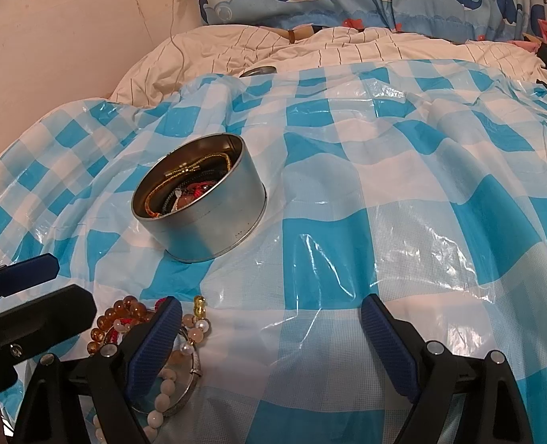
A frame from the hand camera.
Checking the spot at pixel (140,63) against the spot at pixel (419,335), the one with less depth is the spot at pixel (419,335).
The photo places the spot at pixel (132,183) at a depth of 0.25 m.
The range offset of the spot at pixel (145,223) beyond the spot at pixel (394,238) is 0.03 m.
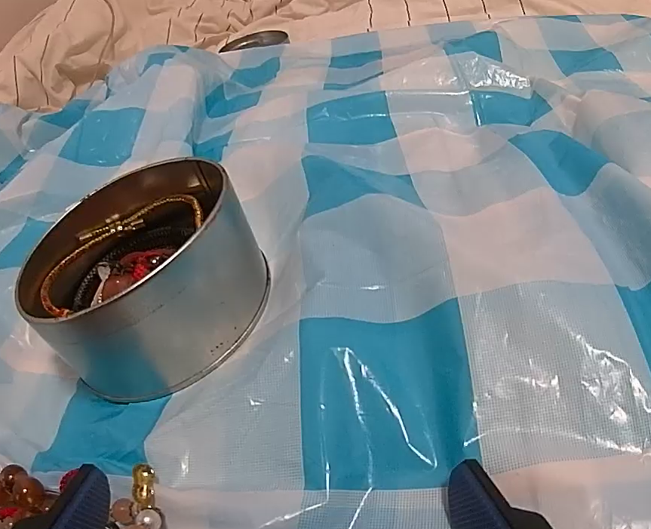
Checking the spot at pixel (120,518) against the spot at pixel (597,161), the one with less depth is the spot at pixel (120,518).
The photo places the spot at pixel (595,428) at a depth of 0.10 m.
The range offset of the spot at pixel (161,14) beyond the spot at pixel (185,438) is 0.60 m.
